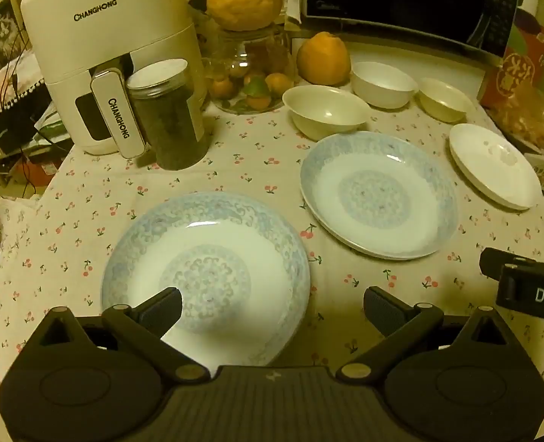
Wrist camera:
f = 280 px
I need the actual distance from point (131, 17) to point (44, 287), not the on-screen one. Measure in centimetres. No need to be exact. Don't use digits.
thirty-two centimetres
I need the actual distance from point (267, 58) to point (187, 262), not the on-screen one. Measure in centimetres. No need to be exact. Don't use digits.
thirty-two centimetres
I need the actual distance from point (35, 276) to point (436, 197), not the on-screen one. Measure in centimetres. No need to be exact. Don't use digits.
forty-eight centimetres
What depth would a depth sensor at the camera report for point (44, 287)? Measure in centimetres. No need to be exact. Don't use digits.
twenty-three centimetres
